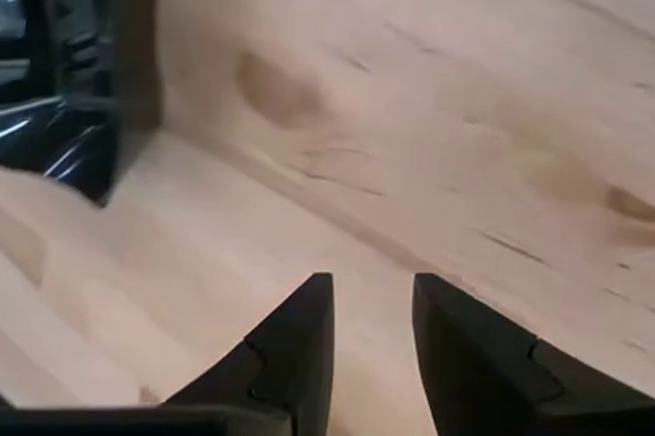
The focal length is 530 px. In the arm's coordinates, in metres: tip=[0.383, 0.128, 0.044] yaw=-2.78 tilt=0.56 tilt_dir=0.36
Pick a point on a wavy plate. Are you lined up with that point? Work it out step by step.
Wavy plate: at (47, 58)
Spot straight below the gripper: (457, 223)
Error right in the picture: about -0.152 m
Error up in the picture: about 0.038 m
Picture right, in the arm's axes = (cos(yaw), sin(yaw)) = (cos(-2.78), sin(-2.78)) = (-0.935, -0.354)
Picture up, in the arm's axes = (-sin(yaw), cos(yaw)) = (0.354, -0.935)
Move = error right * picture right + error up * picture up = -0.152 * (-0.935, -0.354) + 0.038 * (0.354, -0.935) = (0.156, 0.018) m
Target = tip + move = (0.383, 0.128) + (0.156, 0.018) = (0.539, 0.146) m
Length of the move = sqrt(0.156^2 + 0.018^2) = 0.157 m
Lined up (within 0.02 m)? 0.157 >= 0.02, so no
